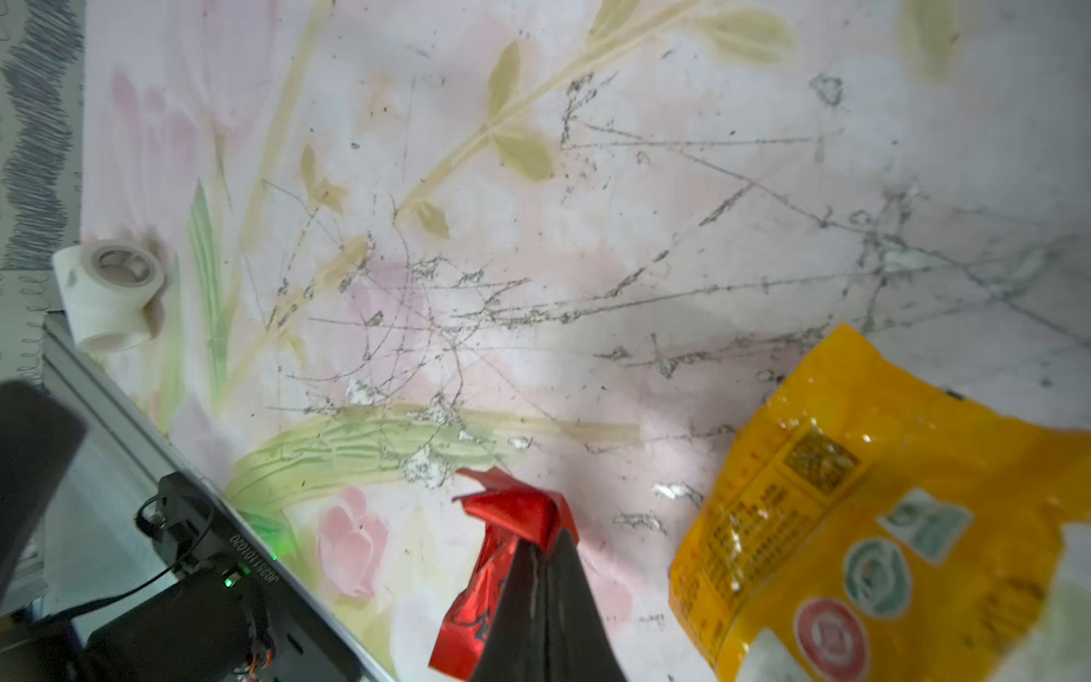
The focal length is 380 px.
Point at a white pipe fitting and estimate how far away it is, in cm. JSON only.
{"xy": [109, 288], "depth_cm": 23.1}
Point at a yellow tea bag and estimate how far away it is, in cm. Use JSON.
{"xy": [856, 501], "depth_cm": 8.7}
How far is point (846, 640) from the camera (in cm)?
8.0
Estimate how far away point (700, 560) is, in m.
0.112
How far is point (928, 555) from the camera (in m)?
0.076
